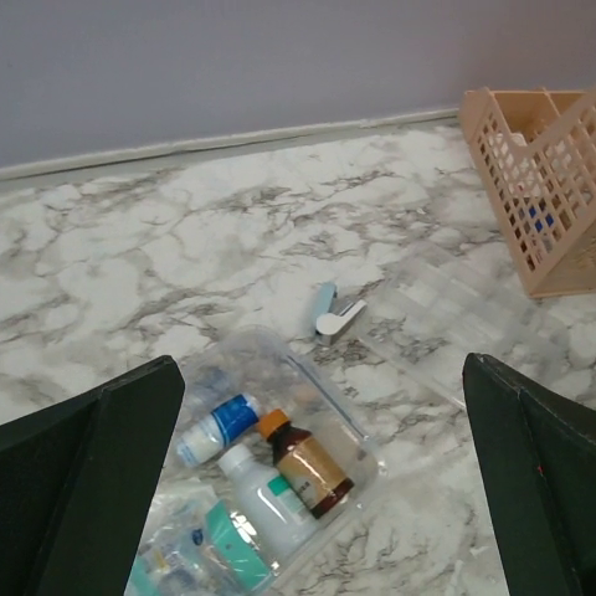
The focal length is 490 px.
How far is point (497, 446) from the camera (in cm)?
12.0
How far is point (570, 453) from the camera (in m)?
0.082
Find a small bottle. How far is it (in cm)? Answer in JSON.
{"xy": [306, 465], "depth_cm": 41.8}
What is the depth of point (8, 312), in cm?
49.8
